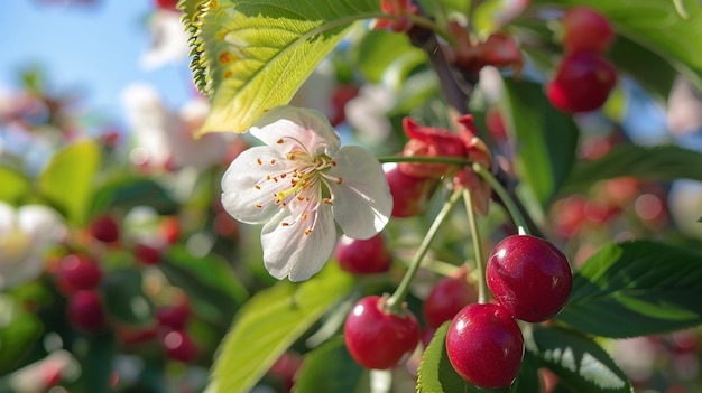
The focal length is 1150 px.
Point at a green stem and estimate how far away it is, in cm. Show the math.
Position in the image: (419, 255)
Opposite edges: (389, 311), (456, 190)
Size in pixels = sqrt((456 - 389)**2 + (311 - 190)**2) = 138 px
Physical size ~ 3.3 cm
Distance from the camera = focal length * physical size / size in pixels = 1150 * 3.3 / 138 = 27.5 cm
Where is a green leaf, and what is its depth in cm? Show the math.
Position in the image: (539, 137)
Opposite edges: (520, 81), (556, 190)
Size in pixels = sqrt((556 - 520)**2 + (190 - 81)**2) = 115 px
Physical size ~ 3.8 cm
Distance from the camera = focal length * physical size / size in pixels = 1150 * 3.8 / 115 = 38.0 cm
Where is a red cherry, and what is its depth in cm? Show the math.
Position in the image: (529, 278)
Opposite edges: (498, 243), (559, 310)
Size in pixels = sqrt((559 - 498)**2 + (310 - 243)**2) = 91 px
Physical size ~ 1.9 cm
Distance from the camera = focal length * physical size / size in pixels = 1150 * 1.9 / 91 = 24.0 cm
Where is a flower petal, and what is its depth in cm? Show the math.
Position in the image: (360, 193)
Opposite edges: (351, 146), (368, 237)
Size in pixels = sqrt((368 - 351)**2 + (237 - 146)**2) = 93 px
Physical size ~ 2.2 cm
Distance from the camera = focal length * physical size / size in pixels = 1150 * 2.2 / 93 = 27.2 cm
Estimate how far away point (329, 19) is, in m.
0.273
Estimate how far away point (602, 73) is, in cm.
34.2
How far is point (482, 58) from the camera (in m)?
0.324
